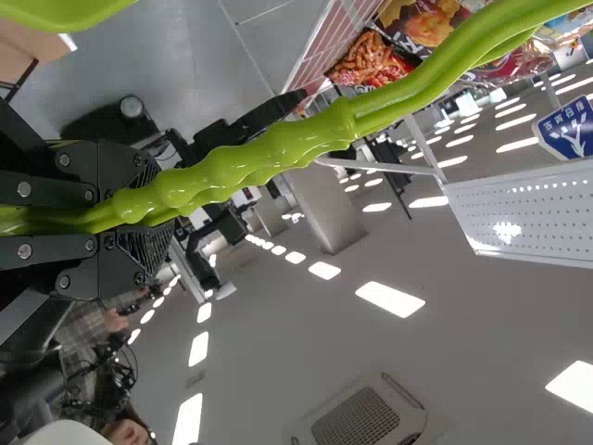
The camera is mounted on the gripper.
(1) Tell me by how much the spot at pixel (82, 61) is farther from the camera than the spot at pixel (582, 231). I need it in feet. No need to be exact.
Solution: 5 ft
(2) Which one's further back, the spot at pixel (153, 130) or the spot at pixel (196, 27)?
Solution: the spot at pixel (153, 130)
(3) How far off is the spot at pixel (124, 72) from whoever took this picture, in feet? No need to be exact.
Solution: 7 ft
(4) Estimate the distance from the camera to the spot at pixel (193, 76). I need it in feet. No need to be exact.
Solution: 9 ft
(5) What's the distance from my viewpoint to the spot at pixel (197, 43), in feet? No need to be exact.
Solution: 8 ft
